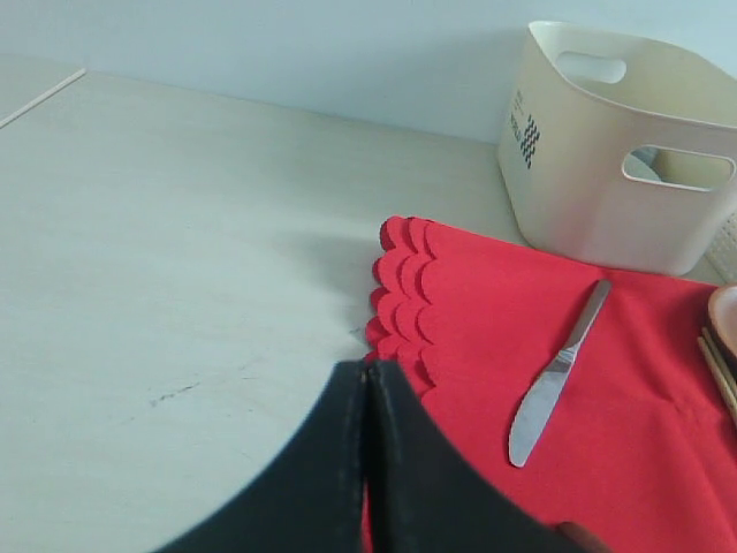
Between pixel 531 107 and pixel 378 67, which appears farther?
pixel 378 67

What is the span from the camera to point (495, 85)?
63.4 centimetres

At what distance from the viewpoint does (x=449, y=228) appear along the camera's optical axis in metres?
0.445

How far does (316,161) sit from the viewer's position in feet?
1.897

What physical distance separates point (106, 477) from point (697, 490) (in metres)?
0.314

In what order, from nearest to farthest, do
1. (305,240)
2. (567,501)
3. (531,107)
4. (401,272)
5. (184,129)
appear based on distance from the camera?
(567,501), (401,272), (305,240), (531,107), (184,129)

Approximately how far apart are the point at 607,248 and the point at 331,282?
0.229 m

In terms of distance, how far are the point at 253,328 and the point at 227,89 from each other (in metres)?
0.390

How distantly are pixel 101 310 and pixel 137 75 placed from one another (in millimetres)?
400

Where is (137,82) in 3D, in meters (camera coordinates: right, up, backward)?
(-0.268, 0.198, -0.670)

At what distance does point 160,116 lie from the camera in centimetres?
60.7

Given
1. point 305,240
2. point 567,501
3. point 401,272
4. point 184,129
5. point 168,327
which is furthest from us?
point 184,129

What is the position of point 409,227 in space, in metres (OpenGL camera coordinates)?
(0.033, 0.018, -0.435)

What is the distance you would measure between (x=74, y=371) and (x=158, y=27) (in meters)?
0.447

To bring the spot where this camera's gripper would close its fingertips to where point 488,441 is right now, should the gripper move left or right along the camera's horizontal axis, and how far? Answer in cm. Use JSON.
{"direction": "right", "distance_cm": 6.9}

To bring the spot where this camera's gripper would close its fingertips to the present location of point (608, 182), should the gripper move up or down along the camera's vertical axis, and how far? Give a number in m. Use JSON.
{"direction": "up", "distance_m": 0.083}

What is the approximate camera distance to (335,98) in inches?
26.05

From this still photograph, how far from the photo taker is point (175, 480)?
0.936ft

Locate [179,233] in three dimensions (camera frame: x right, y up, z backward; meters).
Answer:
(-0.148, 0.014, -0.448)

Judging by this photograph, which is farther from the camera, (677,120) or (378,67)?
(378,67)

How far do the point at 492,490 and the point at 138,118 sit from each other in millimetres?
607

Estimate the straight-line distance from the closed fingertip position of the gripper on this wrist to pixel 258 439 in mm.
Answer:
212

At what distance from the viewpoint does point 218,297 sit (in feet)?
1.298

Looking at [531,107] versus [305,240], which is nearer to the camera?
[305,240]

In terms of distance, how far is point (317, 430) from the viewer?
0.086 metres

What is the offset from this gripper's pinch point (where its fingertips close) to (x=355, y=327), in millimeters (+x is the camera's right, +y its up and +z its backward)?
(-9, -21, -271)

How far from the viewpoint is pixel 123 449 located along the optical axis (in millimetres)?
295
